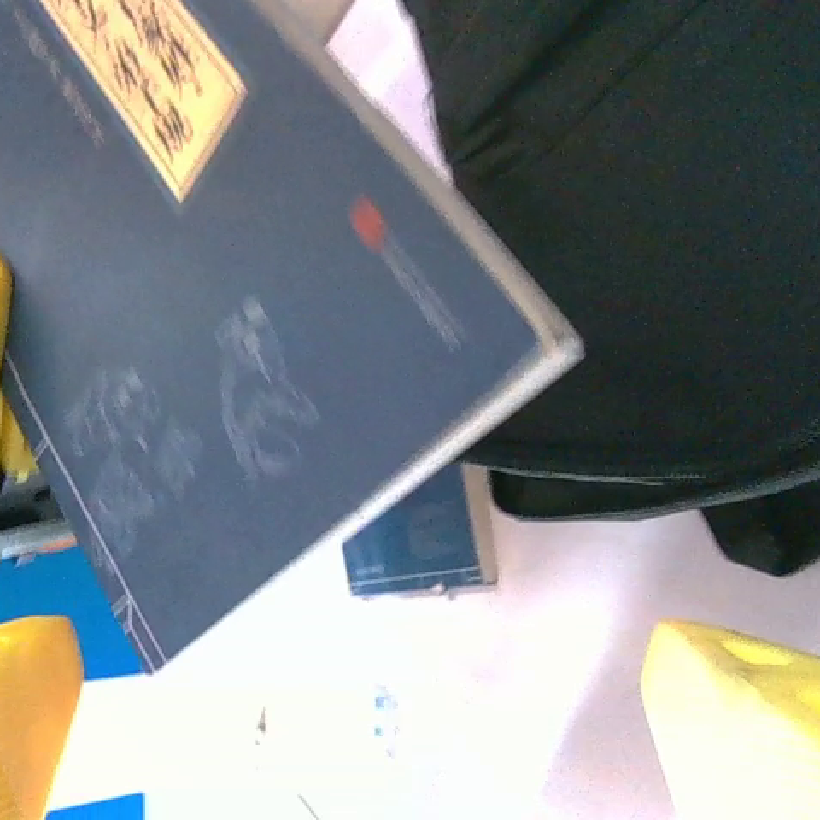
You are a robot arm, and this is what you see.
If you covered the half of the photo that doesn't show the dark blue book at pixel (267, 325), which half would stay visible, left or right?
Left
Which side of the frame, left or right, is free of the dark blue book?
Right
